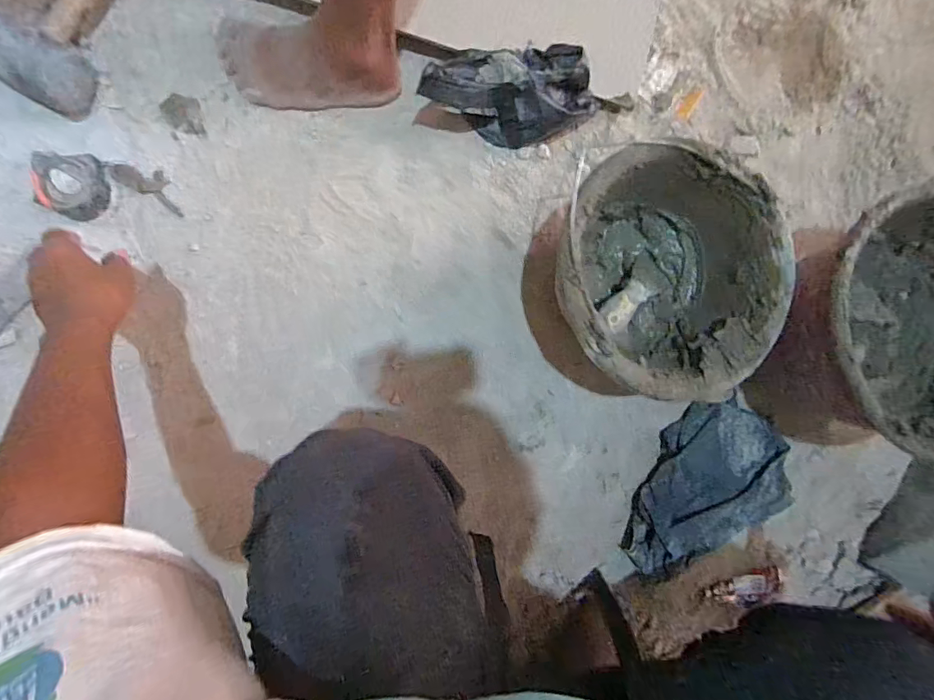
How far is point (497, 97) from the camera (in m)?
0.526
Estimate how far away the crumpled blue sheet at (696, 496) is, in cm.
63.8
